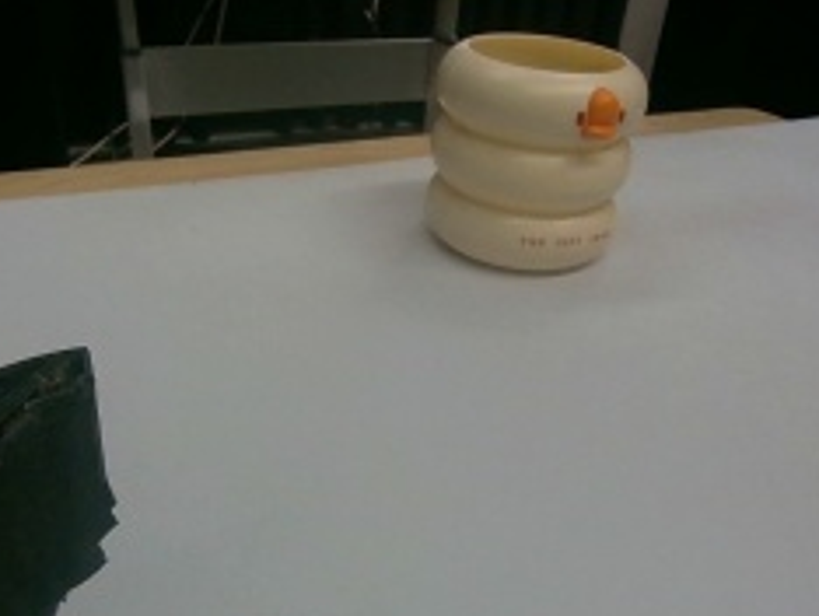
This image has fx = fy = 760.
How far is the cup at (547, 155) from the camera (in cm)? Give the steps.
Actual span ~ 9.6 cm
Edge pixels: (432, 141), (627, 165)
Apparent span = sqrt((627 - 432)**2 + (165 - 141)**2) = 196 px
Distance = focal length * actual span / apparent span = 760 * 9.6 / 196 = 37.2 cm
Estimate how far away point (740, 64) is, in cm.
149.7
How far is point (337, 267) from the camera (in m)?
0.379
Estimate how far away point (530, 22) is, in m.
2.065
